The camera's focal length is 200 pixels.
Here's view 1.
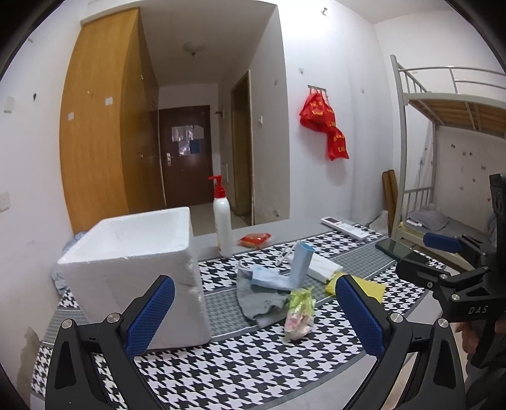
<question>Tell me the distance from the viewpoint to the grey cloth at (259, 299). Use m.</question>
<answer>approximately 0.33 metres</answer>
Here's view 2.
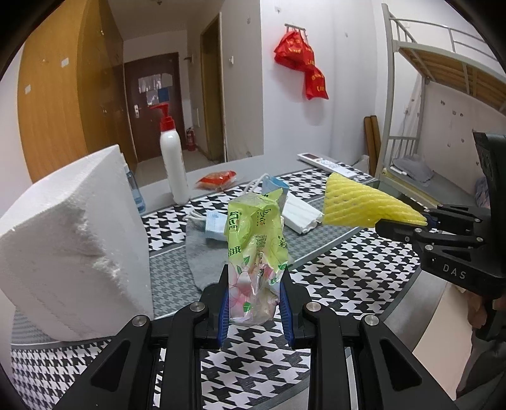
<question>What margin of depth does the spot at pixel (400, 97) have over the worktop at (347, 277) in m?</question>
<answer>approximately 1.17 metres</answer>
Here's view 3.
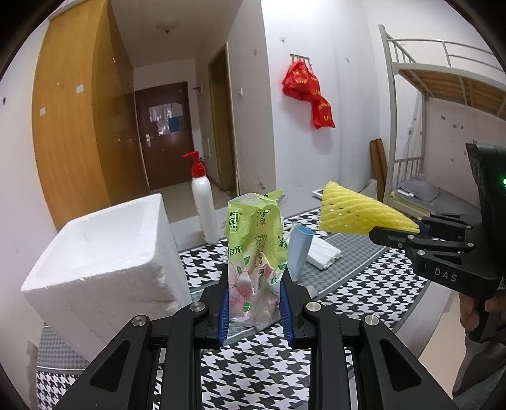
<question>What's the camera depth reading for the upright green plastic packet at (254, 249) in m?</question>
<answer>approximately 0.11 metres</answer>
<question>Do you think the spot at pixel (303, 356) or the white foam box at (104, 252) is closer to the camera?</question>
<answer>the spot at pixel (303, 356)</answer>
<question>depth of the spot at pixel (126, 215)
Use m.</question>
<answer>approximately 0.24 metres</answer>
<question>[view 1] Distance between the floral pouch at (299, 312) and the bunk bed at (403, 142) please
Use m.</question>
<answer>approximately 1.47 metres</answer>
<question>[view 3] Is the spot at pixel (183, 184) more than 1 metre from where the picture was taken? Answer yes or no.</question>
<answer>yes</answer>
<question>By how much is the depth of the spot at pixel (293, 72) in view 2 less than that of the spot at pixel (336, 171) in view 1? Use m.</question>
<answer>0.51 metres</answer>
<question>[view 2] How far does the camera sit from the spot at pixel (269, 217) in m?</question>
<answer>approximately 0.12 metres</answer>
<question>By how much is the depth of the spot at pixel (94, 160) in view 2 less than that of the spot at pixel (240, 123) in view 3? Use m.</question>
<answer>1.67 metres</answer>
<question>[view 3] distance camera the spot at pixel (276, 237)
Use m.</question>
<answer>approximately 0.11 metres</answer>
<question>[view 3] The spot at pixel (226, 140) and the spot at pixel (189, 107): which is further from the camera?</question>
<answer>the spot at pixel (189, 107)</answer>
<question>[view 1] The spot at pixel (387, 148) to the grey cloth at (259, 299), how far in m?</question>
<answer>approximately 2.49 metres</answer>
